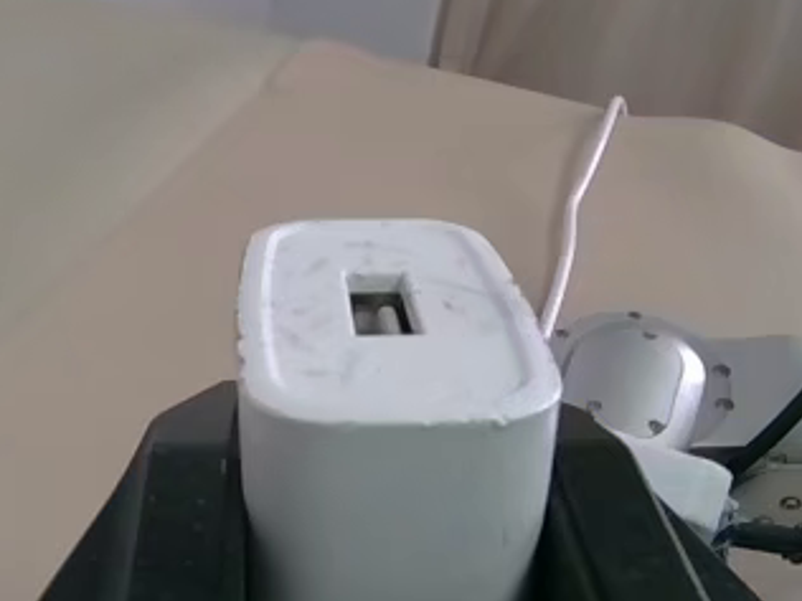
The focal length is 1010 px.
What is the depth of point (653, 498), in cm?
7.3
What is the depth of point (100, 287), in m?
0.489
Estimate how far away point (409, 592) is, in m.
0.069
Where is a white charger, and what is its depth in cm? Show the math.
Location: (392, 490)
Endpoints: (252, 552), (536, 545)
Apparent span = sqrt((536 - 252)^2 + (552 - 545)^2) = 284 px
Real span ≈ 2.0 cm
Distance from the camera = focal length * real span / apparent span = 1010 * 2.0 / 284 = 7.1 cm
